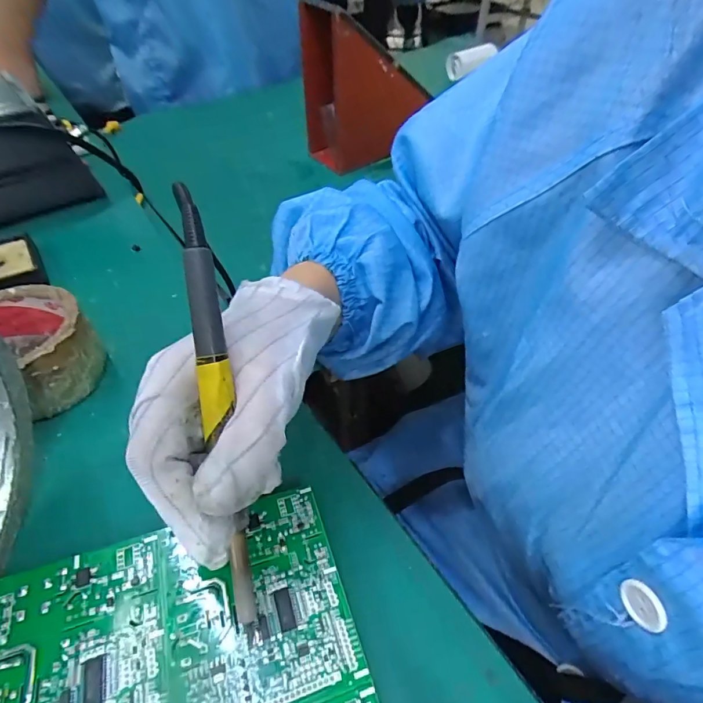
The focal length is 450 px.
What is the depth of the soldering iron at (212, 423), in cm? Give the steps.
Opposite edges: (192, 198), (245, 628)
Physical size across the view ≈ 19.1 cm
Size in the image = √((245 − 192)² + (628 − 198)²) = 433 px
Distance = focal length × physical size ÷ size in the image = 450 × 19.1 ÷ 433 = 19.8 cm
